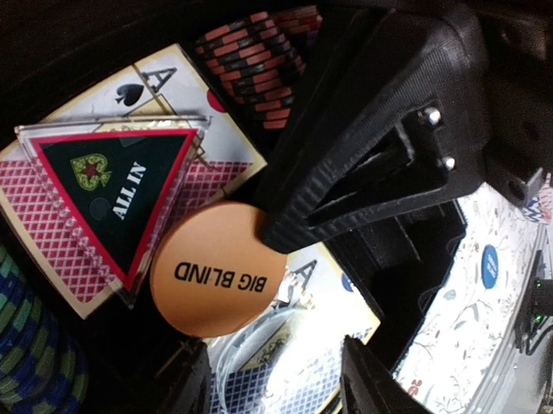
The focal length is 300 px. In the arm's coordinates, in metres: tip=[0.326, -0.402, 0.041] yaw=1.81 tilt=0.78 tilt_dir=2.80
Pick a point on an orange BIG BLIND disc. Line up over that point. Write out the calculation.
Orange BIG BLIND disc: pixel (216, 276)
Where the gripper would land: (260, 343)
Gap right in the image ~ -0.021 m
Gap up in the image ~ 0.028 m
Image right, in the arm's axes = (cos(yaw), sin(yaw)) = (cos(1.81), sin(1.81)) = (-0.237, 0.972)
Image up, in the arm's axes = (-sin(yaw), cos(yaw)) = (-0.972, -0.237)
Move = gap right * image right + gap up * image up = -0.021 * (-0.237, 0.972) + 0.028 * (-0.972, -0.237) = (-0.022, -0.027) m
New position = tip + move = (0.326, -0.402) + (-0.022, -0.027) = (0.304, -0.429) m
Distance to move = sqrt((-0.022)**2 + (-0.027)**2) = 0.035 m
Lined up to begin with (within 0.02 m)? 0.035 >= 0.02, so no
